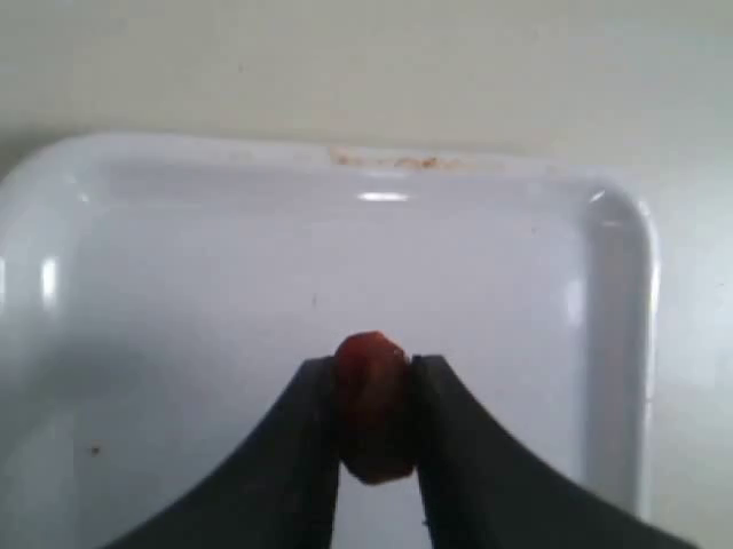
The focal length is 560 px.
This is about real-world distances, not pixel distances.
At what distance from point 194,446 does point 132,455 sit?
0.015 metres

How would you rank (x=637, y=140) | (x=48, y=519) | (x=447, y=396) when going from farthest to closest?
1. (x=637, y=140)
2. (x=48, y=519)
3. (x=447, y=396)

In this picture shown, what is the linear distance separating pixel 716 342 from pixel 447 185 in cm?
13.3

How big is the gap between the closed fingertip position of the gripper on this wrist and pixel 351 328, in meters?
0.045

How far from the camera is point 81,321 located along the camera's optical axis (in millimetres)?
138

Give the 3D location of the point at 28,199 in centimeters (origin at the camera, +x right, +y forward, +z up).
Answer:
(-7.5, 12.7, 1.1)

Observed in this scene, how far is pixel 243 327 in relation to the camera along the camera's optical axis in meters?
0.152

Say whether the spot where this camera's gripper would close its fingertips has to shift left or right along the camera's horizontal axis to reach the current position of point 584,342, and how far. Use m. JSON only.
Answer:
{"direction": "right", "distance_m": 0.074}

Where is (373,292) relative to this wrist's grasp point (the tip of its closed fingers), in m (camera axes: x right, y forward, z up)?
(0.001, 0.046, 0.019)

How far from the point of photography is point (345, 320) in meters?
0.163

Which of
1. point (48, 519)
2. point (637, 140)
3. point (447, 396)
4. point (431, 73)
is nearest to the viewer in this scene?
point (447, 396)

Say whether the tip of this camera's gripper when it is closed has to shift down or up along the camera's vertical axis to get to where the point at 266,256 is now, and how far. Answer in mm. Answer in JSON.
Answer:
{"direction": "up", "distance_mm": 30}

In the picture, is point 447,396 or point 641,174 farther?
point 641,174

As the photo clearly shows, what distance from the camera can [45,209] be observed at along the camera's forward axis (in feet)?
0.427

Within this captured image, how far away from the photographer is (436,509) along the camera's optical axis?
0.309 ft

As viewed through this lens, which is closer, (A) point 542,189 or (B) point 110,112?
(B) point 110,112

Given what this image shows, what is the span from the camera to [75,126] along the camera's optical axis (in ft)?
0.452

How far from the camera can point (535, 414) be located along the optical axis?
18.8 cm

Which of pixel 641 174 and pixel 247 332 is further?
pixel 641 174

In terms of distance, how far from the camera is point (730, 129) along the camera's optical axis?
21.6 cm

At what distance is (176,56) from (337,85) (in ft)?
0.141

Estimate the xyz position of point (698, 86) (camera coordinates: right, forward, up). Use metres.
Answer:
(0.122, 0.209, 0.060)

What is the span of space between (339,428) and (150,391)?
0.061 m

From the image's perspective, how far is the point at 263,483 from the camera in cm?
7.3

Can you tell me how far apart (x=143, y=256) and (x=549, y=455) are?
14.4cm

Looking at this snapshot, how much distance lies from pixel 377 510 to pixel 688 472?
0.129m

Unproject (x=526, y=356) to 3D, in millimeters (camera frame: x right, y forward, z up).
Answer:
(53, 186, -35)
